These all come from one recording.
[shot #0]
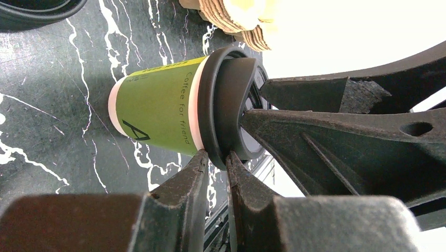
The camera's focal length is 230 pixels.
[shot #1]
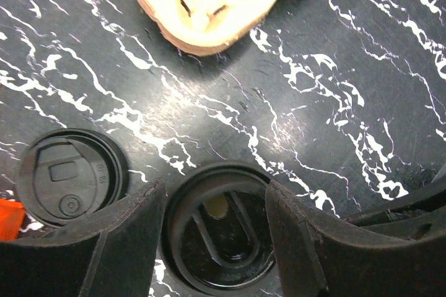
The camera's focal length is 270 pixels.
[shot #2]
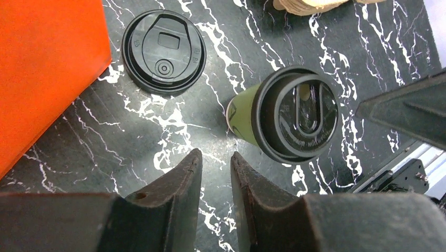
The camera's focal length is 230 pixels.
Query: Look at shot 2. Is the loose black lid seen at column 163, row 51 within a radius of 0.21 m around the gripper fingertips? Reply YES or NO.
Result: YES.
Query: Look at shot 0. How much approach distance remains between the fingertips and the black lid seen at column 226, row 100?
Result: 0.015 m.
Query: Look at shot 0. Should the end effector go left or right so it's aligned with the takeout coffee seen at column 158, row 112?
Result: Left.
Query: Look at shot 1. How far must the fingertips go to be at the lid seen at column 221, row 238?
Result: 0.036 m.
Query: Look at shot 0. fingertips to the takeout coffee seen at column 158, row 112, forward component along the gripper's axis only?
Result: 0.021 m.
